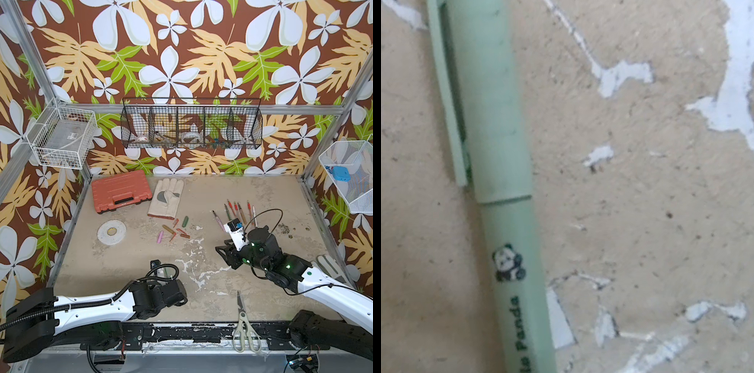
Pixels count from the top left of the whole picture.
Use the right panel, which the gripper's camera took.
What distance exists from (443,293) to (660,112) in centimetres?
7.0

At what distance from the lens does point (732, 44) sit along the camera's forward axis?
0.483 feet

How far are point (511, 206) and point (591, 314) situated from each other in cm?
3.5

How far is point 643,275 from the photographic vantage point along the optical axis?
134mm

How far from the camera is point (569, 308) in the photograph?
4.94 inches

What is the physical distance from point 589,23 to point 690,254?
0.199 feet

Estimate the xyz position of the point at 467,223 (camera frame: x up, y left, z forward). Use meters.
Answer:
(-0.008, 0.024, 0.117)

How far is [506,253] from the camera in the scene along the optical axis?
10.9cm

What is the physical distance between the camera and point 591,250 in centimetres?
12.8

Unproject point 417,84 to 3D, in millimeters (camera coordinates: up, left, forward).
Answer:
(22, 35, 113)

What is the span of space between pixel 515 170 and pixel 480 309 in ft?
0.105

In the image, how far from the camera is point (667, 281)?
0.447 feet

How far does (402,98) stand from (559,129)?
0.127ft

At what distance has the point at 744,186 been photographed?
14.6 cm

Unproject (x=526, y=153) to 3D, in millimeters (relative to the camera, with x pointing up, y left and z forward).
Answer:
(7, 10, 112)

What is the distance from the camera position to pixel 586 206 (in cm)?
12.9

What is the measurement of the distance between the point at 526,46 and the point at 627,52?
0.088ft

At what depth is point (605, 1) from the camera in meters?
0.133
